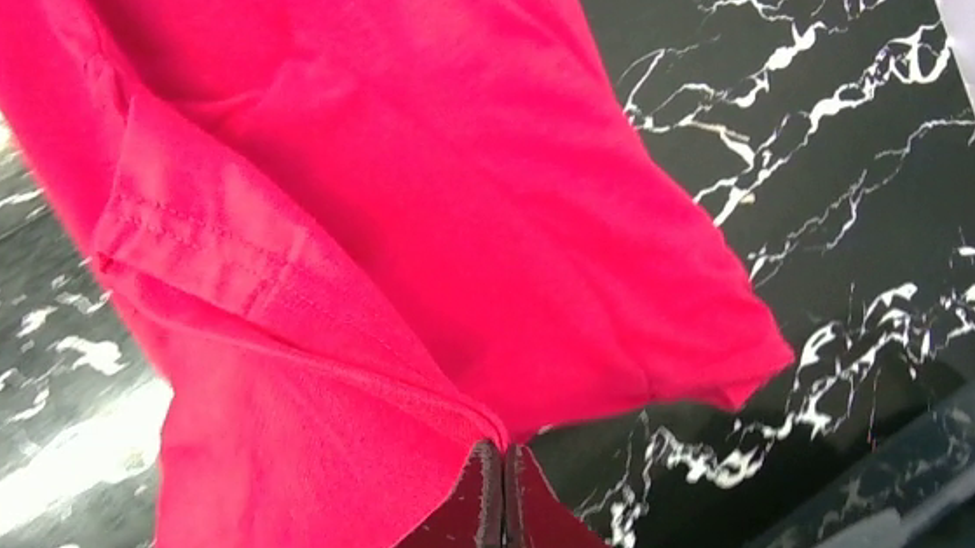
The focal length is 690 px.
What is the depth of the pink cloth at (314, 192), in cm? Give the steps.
Actual span ~ 20.7 cm
Edges: (99, 277), (606, 78)
Apparent span = sqrt((606 - 99)**2 + (277 - 78)**2) = 545 px
Depth = focal length * actual span / apparent span = 690 * 20.7 / 545 = 26.2 cm
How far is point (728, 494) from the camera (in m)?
0.35
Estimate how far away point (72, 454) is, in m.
0.27
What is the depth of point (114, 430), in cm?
27.2
